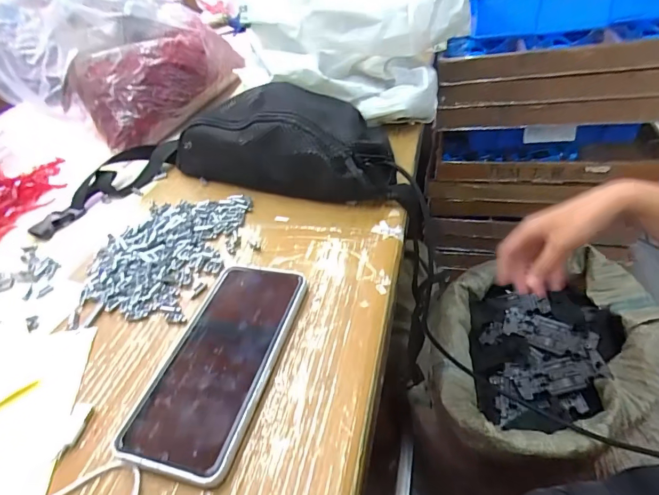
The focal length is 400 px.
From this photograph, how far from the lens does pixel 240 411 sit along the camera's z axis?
0.839 feet

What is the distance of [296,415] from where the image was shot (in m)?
0.26

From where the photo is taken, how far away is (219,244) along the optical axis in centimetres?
39.8

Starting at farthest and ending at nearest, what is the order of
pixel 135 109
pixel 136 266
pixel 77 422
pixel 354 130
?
1. pixel 135 109
2. pixel 354 130
3. pixel 136 266
4. pixel 77 422

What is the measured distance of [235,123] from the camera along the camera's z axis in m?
0.45

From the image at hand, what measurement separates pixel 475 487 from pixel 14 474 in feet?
2.90

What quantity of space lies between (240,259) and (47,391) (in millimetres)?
179

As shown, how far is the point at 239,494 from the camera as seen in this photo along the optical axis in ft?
0.75

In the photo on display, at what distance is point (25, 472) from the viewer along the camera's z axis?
0.847 ft

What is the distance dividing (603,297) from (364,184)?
0.50 metres

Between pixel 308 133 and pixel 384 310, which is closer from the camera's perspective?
pixel 384 310

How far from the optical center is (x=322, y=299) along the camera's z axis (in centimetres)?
32.9

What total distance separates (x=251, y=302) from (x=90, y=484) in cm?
15.2

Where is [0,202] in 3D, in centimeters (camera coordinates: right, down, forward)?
(-41.8, -5.7, 51.2)

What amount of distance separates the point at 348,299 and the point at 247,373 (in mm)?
98

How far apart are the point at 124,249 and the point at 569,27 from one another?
2.837 ft

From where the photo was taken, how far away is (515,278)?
0.44 m

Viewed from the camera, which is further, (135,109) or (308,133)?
(135,109)

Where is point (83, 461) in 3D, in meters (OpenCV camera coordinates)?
(-0.158, 0.137, 0.258)

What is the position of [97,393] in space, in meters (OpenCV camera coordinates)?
(-0.170, 0.107, 0.295)

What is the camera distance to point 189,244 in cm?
40.1

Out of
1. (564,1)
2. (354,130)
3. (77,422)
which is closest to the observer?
(77,422)

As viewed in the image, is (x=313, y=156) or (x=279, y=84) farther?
(x=279, y=84)
